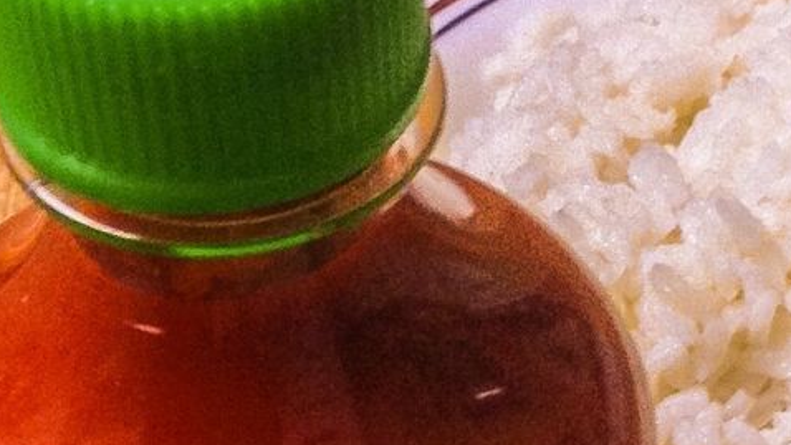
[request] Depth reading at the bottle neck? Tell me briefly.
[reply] Roughly 314 millimetres.
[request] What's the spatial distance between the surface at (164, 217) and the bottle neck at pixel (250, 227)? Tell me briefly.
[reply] 8 millimetres or so.
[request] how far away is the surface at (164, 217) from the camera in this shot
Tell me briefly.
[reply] 311 millimetres, roughly.
